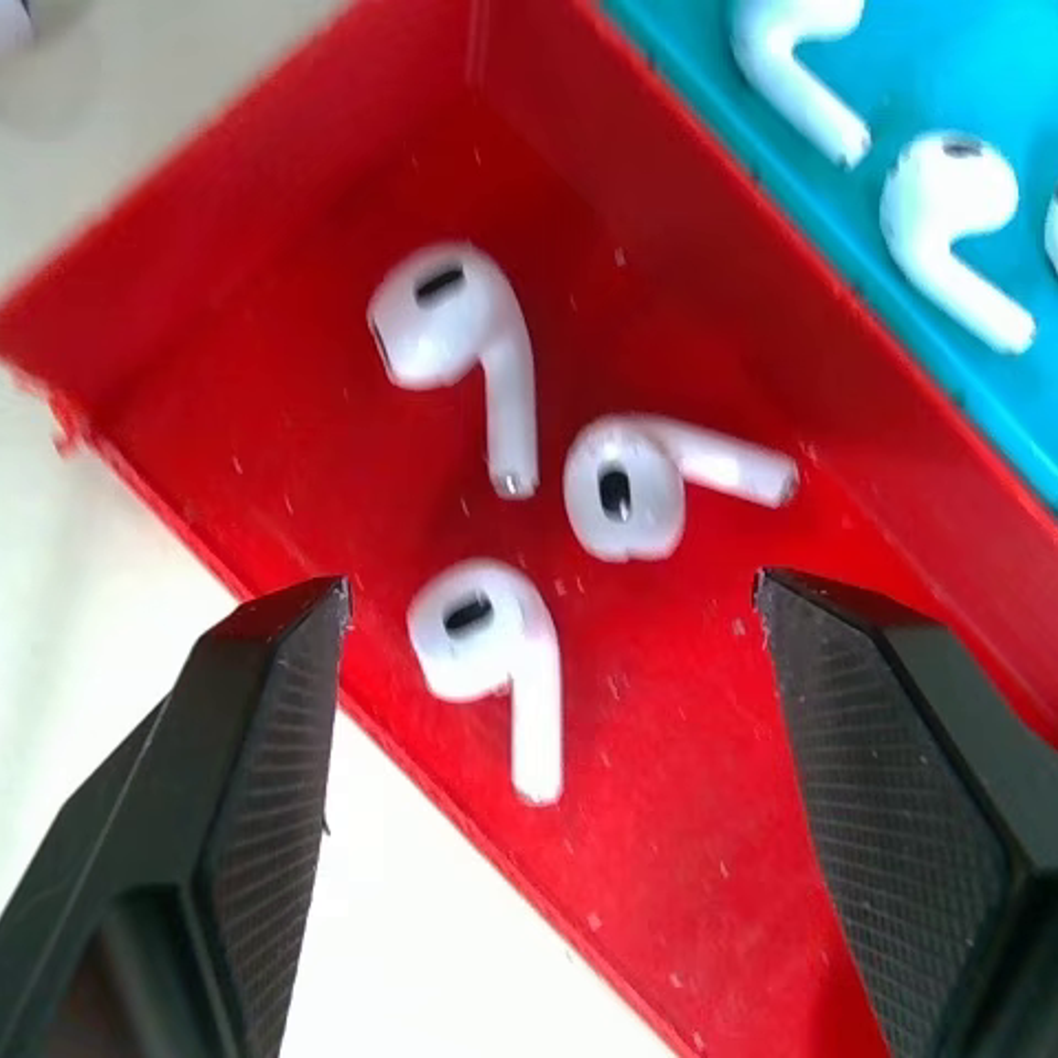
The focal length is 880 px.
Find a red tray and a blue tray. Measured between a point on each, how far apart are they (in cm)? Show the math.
Red tray: pixel (195, 340), depth ≈ 12.0 cm
Blue tray: pixel (1017, 67), depth ≈ 13.4 cm
Difference across the image ≈ 13.0 cm
Depth difference = 13.4 - 12.0 = 1.4 cm
Distance = sqrt(difference across the image^2 + depth difference^2) = sqrt(13.0^2 + 1.4^2) = 13.1 cm
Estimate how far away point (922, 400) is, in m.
0.095
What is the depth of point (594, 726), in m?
0.123
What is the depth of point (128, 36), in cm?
12.4
